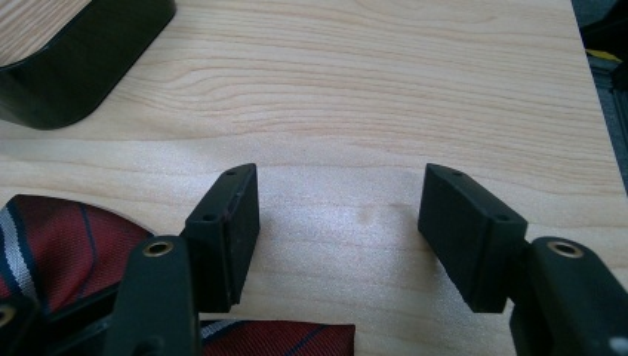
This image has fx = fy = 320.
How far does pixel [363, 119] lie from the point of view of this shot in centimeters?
About 13.1 cm.
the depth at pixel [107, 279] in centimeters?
About 9.6 cm.
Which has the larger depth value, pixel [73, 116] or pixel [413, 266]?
Pixel [73, 116].
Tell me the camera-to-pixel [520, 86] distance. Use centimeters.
About 14.1 cm.
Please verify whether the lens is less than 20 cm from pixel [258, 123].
Yes.
